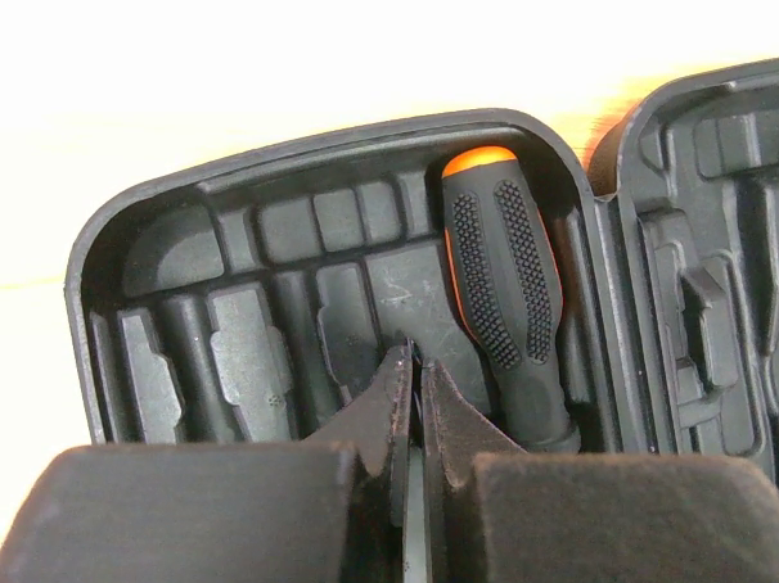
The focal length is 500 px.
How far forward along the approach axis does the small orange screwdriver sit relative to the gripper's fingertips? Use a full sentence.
Ignoring sideways offset, the small orange screwdriver is ahead of the fingertips along the approach axis by 0.5in.

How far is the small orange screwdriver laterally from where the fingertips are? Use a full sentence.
Laterally, the small orange screwdriver lies away from the gripper tips by 0.9in right.

